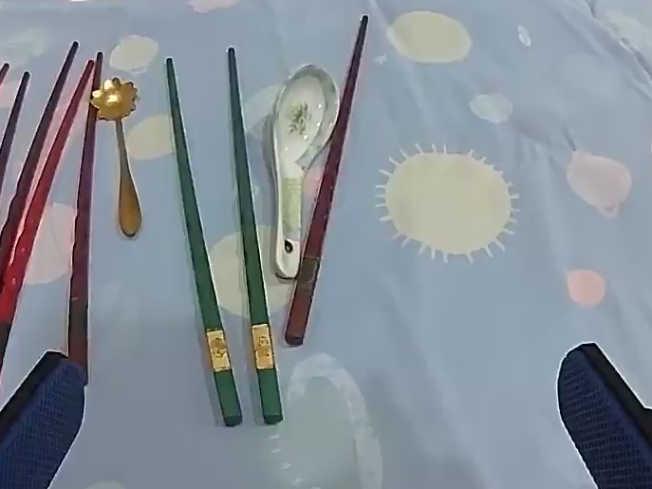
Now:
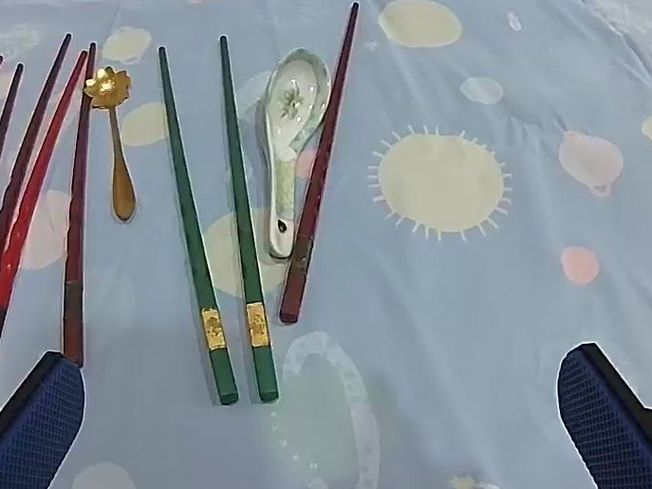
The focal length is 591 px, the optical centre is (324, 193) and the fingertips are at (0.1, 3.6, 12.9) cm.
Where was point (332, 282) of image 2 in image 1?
[337, 304]
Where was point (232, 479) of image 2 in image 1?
out of view
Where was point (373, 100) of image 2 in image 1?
[381, 116]
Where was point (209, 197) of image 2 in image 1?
[215, 214]
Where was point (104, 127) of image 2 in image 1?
[111, 140]
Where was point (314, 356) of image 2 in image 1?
[318, 379]
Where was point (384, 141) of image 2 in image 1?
[392, 160]
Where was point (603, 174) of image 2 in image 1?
[611, 195]
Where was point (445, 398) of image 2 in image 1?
[448, 422]
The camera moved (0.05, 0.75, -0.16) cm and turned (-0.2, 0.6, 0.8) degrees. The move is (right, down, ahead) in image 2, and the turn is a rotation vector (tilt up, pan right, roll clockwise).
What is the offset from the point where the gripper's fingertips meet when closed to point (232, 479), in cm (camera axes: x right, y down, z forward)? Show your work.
Match in image 1: out of view, so can't triangulate
Estimated depth ≈ 18.4 cm
Right of the camera ≈ -3.2 cm
Down from the camera ≈ 9.8 cm
From the fingertips = (right, down, depth) − fingertips = (-3.2, 9.8, 18.4) − (0.1, 3.6, 12.9) = (-3.3, 6.2, 5.5) cm
Between the fingers? no
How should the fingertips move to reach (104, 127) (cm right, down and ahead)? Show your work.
Match in image 1: (111, 140)
Lens distortion: small
With the camera's turn undone = (111, 140) rotated by (0.2, -0.6, -0.8) degrees = (103, 141)
Disparity in y = 141 − 127 = 14 px
Pixels from centre = 141 − 193 = -52 px
Depth = (focal length × move down − pixels from centre × move ahead) / disparity = (591 × 0.75 − (-52) × (-0.16)) / 14 = (443.25 − 8.32) / 14 = 434.93 / 14 = 31.1 cm
Right of the camera ≈ -12.2 cm
Down from the camera ≈ -3.7 cm
From the fingertips = (right, down, depth) − fingertips = (-12.2, -3.7, 31.1) − (0.1, 3.6, 12.9) = (-12.3, -7.3, 18.2) cm
Between the fingers? no
